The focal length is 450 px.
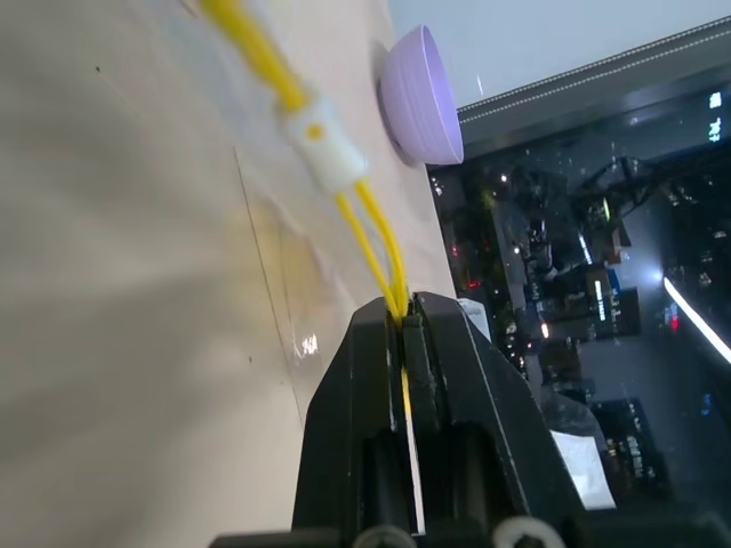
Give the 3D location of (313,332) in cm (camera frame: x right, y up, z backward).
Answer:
(-2.1, -2.6, -19.3)

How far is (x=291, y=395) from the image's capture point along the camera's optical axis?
169 mm

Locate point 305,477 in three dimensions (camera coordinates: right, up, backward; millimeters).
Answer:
(-8, -28, -62)

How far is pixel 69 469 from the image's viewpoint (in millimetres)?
90

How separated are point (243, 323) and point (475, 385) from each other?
0.338 feet

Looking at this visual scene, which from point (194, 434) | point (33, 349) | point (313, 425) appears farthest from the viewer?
point (194, 434)

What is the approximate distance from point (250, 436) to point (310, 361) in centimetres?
4.8

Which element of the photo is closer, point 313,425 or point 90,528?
point 313,425

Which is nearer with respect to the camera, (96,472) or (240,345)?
(96,472)

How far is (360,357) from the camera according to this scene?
0.07 metres

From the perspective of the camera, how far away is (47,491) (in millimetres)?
86

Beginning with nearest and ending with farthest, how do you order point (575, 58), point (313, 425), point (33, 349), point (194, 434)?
point (313, 425) → point (33, 349) → point (194, 434) → point (575, 58)

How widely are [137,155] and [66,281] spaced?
0.04m

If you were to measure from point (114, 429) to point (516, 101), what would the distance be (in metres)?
0.83

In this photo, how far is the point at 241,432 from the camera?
5.48 inches

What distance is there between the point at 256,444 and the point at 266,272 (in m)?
0.06

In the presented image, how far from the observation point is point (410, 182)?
447 mm

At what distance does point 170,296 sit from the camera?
12.4 cm

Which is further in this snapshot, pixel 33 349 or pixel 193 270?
pixel 193 270

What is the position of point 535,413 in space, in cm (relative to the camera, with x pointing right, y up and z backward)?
(2.4, -2.0, -6.3)

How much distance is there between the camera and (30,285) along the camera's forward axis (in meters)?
0.09

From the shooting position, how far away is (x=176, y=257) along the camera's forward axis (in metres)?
0.13

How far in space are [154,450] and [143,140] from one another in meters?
0.08
